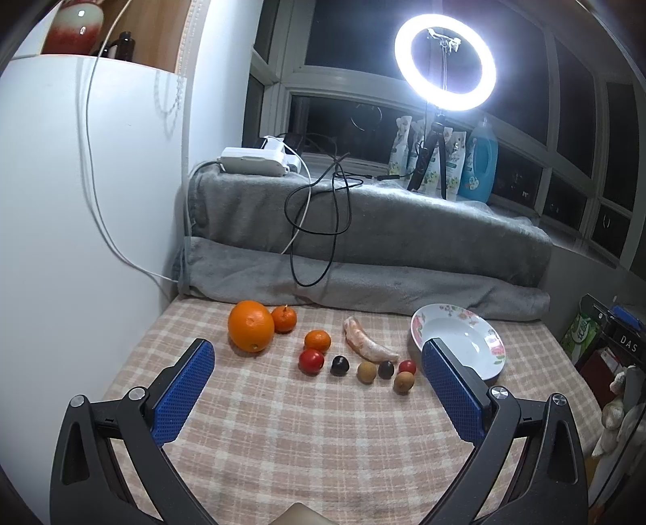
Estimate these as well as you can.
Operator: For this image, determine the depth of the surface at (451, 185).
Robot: around 0.720 m
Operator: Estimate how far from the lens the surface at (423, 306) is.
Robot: around 0.423 m
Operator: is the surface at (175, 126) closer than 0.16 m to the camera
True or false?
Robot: false
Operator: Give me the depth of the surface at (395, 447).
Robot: around 0.211 m
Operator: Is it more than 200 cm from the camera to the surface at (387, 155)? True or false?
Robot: false
